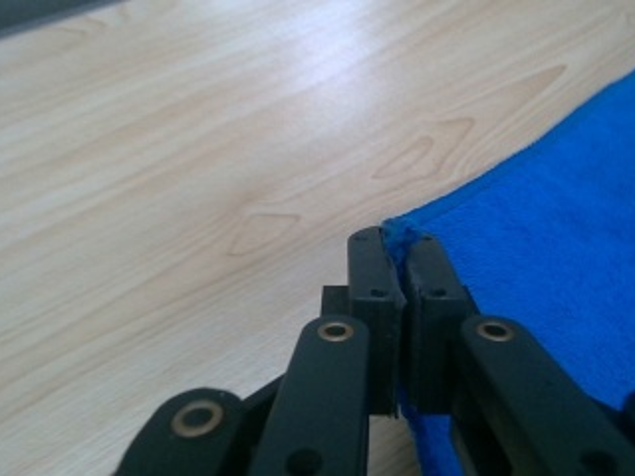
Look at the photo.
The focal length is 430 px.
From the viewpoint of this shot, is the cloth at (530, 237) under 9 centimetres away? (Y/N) N.
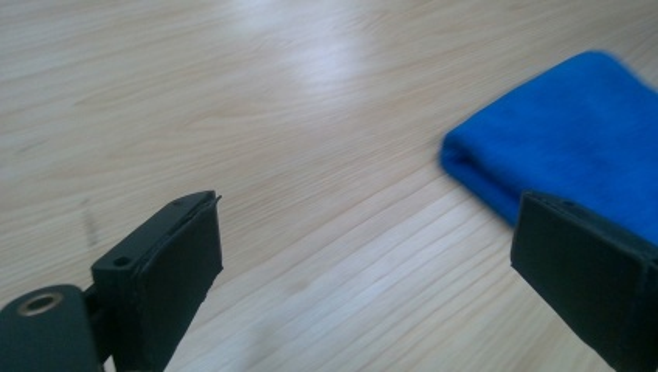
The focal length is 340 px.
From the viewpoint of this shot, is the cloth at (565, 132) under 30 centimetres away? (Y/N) Y.
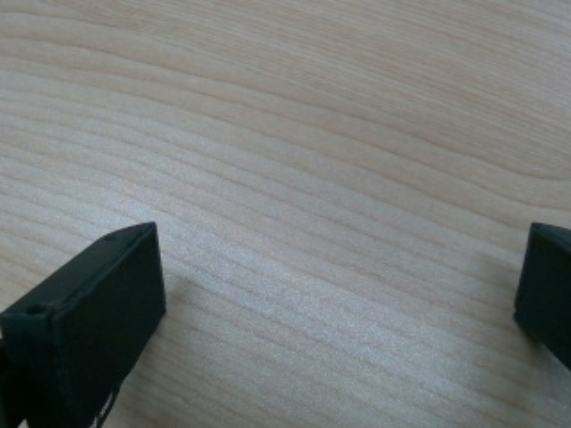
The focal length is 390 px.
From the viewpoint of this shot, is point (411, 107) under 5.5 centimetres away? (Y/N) N.
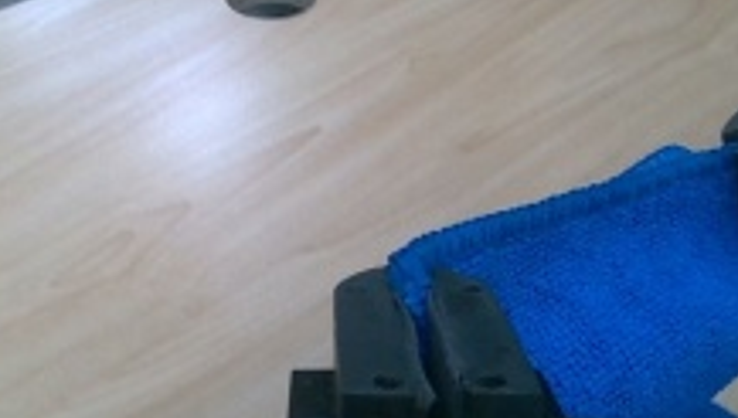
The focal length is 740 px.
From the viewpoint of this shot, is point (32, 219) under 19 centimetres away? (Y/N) N.
